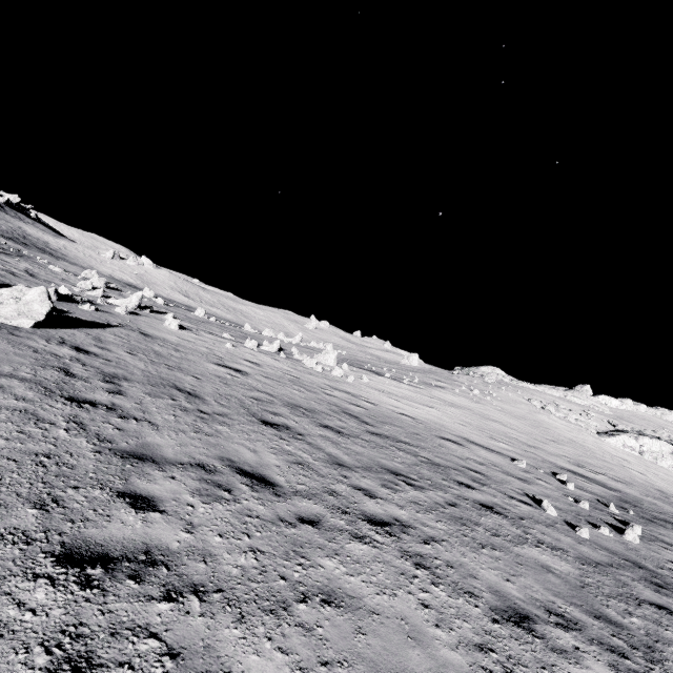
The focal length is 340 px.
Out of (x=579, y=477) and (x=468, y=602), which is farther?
(x=579, y=477)

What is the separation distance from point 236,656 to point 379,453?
7138mm

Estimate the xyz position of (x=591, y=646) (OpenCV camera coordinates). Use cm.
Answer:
(337, 410, 445)

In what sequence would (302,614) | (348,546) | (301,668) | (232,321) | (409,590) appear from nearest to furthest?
(301,668) → (302,614) → (409,590) → (348,546) → (232,321)

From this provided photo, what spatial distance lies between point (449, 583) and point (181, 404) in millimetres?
6469

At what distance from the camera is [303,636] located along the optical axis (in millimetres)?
3096

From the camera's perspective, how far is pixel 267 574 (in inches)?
145

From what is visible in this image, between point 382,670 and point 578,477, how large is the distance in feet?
56.3

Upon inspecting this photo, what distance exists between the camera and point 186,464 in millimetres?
5402

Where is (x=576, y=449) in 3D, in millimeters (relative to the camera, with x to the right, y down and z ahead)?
(17985, 8461, 25188)

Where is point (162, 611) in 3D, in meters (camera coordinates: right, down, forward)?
(-1.48, 2.34, 2.86)

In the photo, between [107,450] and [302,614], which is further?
[107,450]

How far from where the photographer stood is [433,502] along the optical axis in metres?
7.43

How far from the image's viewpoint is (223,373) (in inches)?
503

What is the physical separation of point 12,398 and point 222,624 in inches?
207

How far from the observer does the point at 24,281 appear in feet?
61.3

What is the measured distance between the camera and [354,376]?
2323cm

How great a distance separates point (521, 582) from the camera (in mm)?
5414

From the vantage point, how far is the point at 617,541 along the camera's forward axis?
902 cm

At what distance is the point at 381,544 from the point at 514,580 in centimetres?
232

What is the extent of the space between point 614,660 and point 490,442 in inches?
523

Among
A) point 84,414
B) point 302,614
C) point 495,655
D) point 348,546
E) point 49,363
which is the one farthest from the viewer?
point 49,363
